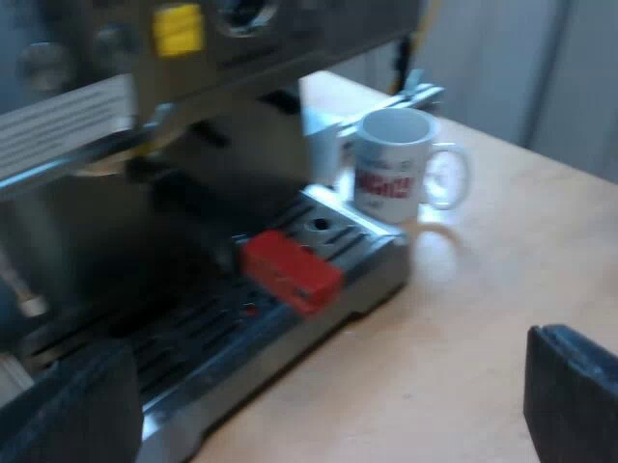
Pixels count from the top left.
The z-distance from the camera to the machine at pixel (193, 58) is 281 mm.
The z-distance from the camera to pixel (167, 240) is 465 mm.
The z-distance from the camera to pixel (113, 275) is 439 mm.
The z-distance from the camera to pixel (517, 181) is 667 mm.
